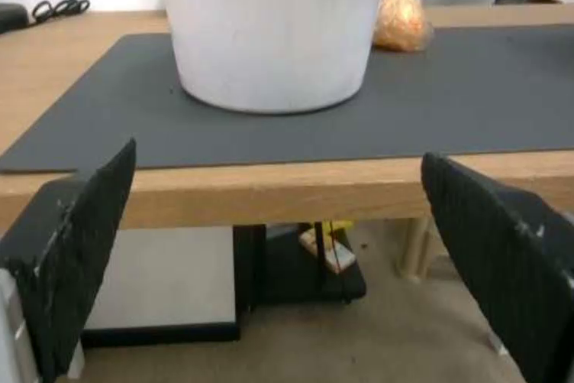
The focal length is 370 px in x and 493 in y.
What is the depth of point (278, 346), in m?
1.161
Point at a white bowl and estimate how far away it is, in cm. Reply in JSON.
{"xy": [272, 27], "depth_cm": 30.3}
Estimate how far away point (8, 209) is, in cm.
26.8
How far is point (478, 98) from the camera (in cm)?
38.2
